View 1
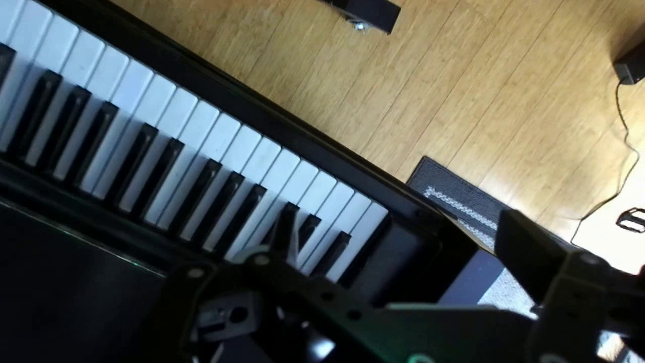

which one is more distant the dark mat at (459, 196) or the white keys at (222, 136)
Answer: The dark mat is the farther one.
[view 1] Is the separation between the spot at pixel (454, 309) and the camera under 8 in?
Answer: yes
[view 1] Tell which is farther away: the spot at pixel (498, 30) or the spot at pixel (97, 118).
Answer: The spot at pixel (498, 30) sits farther back.
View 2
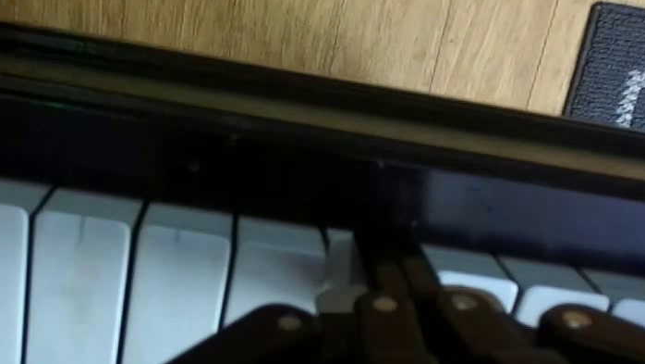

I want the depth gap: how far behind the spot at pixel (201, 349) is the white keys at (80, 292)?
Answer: The gap is 1.9 in.
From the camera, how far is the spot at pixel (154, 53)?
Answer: Close to 8.4 in.
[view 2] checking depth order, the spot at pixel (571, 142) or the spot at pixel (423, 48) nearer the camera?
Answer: The spot at pixel (571, 142) is closer.
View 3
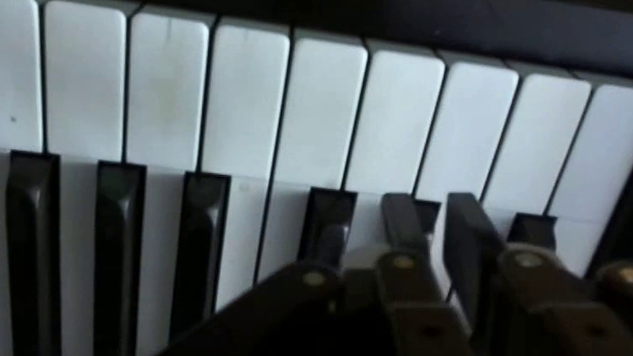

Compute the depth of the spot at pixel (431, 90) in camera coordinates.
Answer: Estimated at 7.6 in.
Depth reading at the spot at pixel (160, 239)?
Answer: Estimated at 8.3 in.
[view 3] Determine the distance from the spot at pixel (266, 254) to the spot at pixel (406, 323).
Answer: Approximately 4.8 in.
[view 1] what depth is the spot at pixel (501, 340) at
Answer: Depth: 3.3 in.
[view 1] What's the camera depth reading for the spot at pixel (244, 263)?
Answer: It's roughly 4.5 in from the lens.
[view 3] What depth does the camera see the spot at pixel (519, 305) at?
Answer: Roughly 4.5 in.
